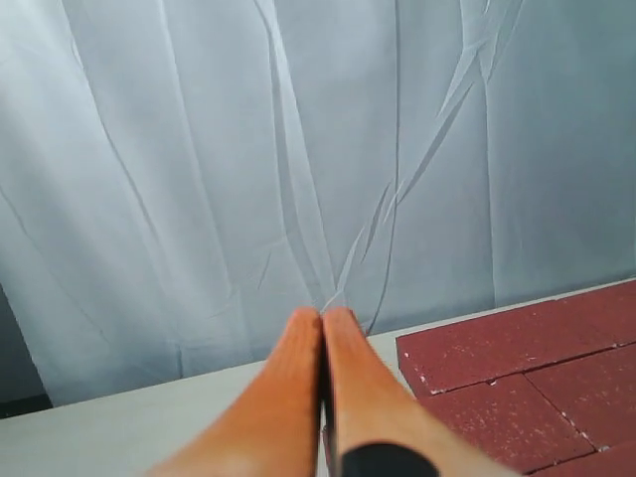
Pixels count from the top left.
Operator: Estimate how far from the lens the surface at [64, 42] is. Say it as you would aloud.
Robot: five hundred ninety millimetres
Operator: Along the viewing direction, how far away is the surface at [589, 97]? Say it as you would aloud.
Robot: seven hundred twenty-six millimetres
Operator: Could you figure out which of the surface at [92, 197] and the surface at [547, 437] is farther away?
Robot: the surface at [92, 197]
Operator: What's the camera-distance offset of the surface at [633, 270] beyond the surface at [159, 255]? Say it as you would aloud.
Robot: one hundred fifty millimetres
Operator: Tell me how far into the scene the surface at [143, 219] sits, measured from the camera. Say it as you would aloud.
Robot: six hundred seventy-five millimetres
Operator: how far away is the surface at [633, 270] from the surface at [64, 42]
Say it as you would aloud.
Robot: nine hundred thirty-three millimetres
